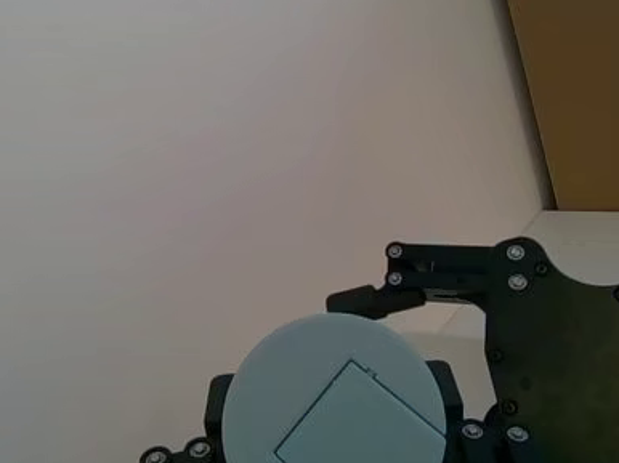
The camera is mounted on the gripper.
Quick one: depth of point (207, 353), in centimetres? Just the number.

52.8

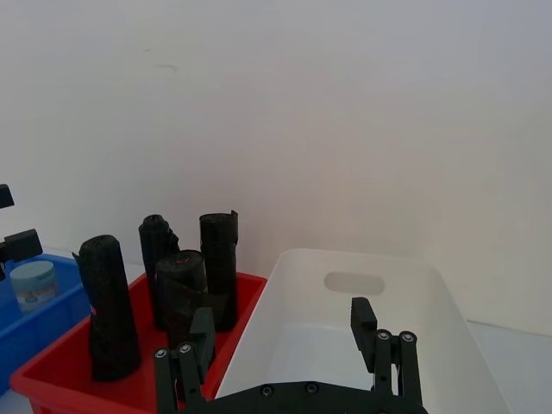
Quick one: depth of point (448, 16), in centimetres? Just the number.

38.1

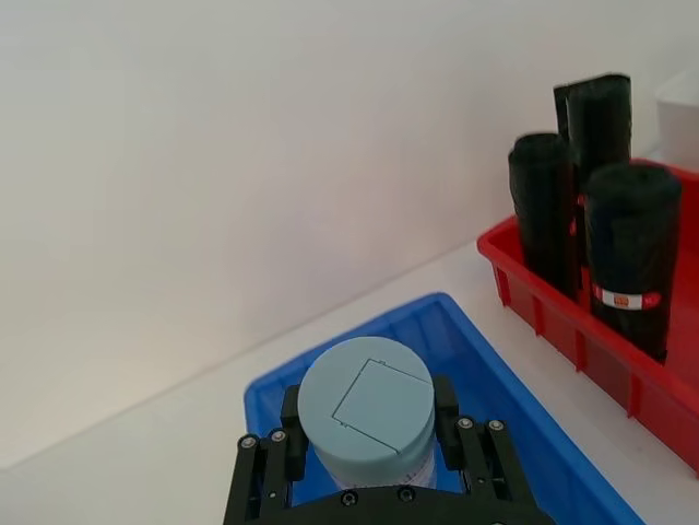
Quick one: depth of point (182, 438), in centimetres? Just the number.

39.3

